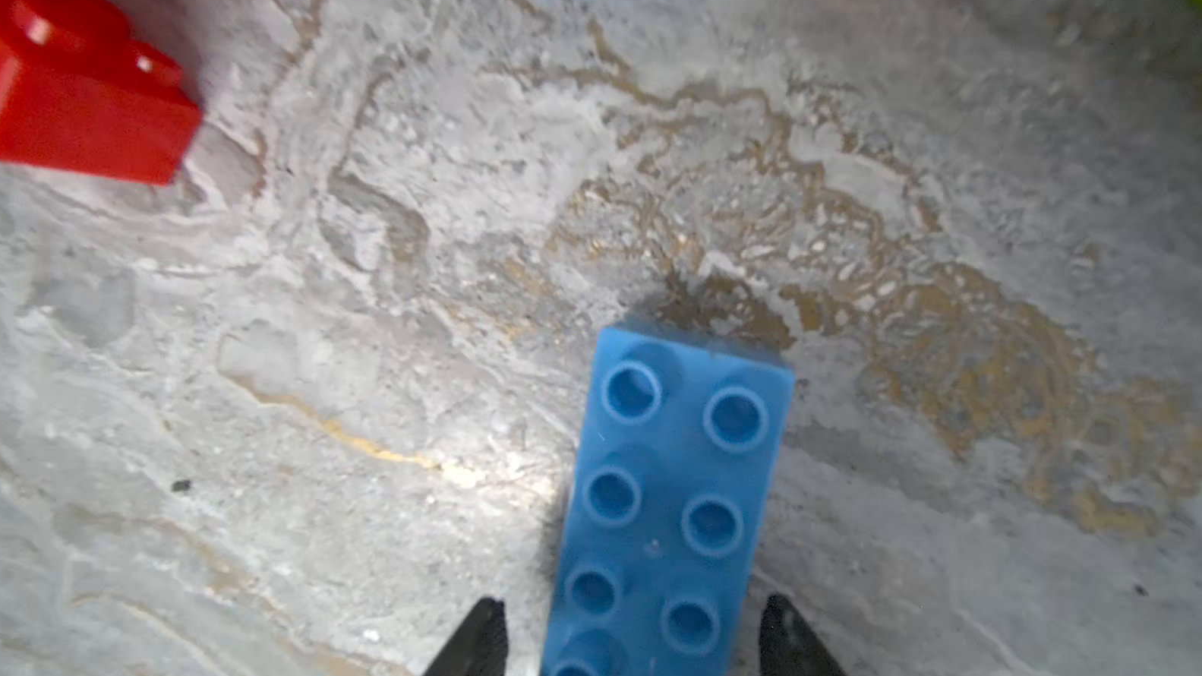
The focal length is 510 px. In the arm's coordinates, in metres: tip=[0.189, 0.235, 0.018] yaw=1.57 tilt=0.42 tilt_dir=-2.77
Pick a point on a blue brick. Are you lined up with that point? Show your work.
Blue brick: at (670, 523)
Where the gripper would land: (638, 628)
Gap right in the picture ~ 0.007 m
Gap up in the picture ~ 0.024 m
Picture right, in the arm's axes = (cos(yaw), sin(yaw)) = (cos(1.57), sin(1.57)) = (0.001, 1.000)
Picture up, in the arm's axes = (-sin(yaw), cos(yaw)) = (-1.000, 0.001)
Move = gap right * picture right + gap up * picture up = 0.007 * (0.001, 1.000) + 0.024 * (-1.000, 0.001) = (-0.024, 0.007) m
Goal = tip + move = (0.189, 0.235) + (-0.024, 0.007) = (0.165, 0.242) m
Length of the move = sqrt((-0.024)**2 + 0.007**2) = 0.025 m
Lined up (within 0.02 m)? 0.025 >= 0.02, so no
